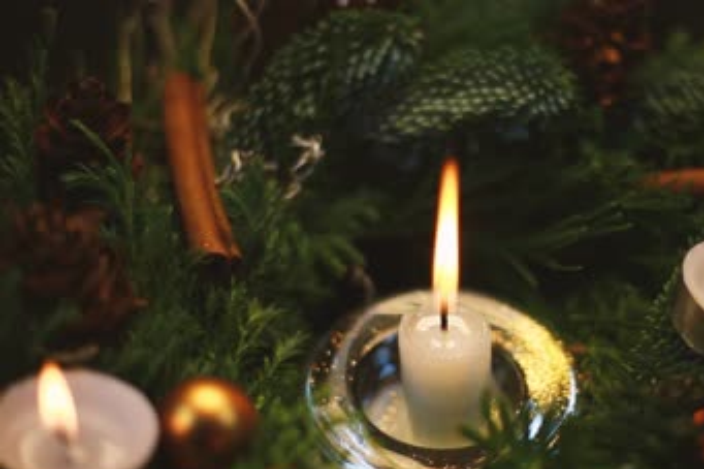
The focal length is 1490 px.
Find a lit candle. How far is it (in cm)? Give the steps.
Position in the image: (444, 344)
Endpoints: (440, 447), (451, 160)
Apparent size = sqrt((451 - 440)^2 + (447 - 160)^2) = 287 px
Actual size ≈ 7.7 cm
Depth = focal length * actual size / apparent size = 1490 * 7.7 / 287 = 40.0 cm
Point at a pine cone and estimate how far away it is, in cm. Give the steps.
Position in the image: (71, 139)
Endpoints: (40, 182), (112, 96)
Apparent size = sqrt((112 - 40)^2 + (182 - 96)^2) = 112 px
Actual size ≈ 3.1 cm
Depth = focal length * actual size / apparent size = 1490 * 3.1 / 112 = 41.2 cm
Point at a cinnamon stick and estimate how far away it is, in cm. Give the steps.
Position in the image: (195, 170)
Endpoints: (174, 73), (215, 257)
Apparent size = sqrt((215 - 174)^2 + (257 - 73)^2) = 189 px
Actual size ≈ 5.5 cm
Depth = focal length * actual size / apparent size = 1490 * 5.5 / 189 = 43.4 cm
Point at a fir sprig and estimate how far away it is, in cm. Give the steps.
Position in the image: (480, 94)
Endpoints: (378, 124), (570, 75)
Apparent size = sqrt((570 - 378)^2 + (124 - 75)^2) = 198 px
Actual size ≈ 6.0 cm
Depth = focal length * actual size / apparent size = 1490 * 6.0 / 198 = 45.2 cm
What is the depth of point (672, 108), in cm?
47.6
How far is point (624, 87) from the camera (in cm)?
47.6
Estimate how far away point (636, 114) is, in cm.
48.2
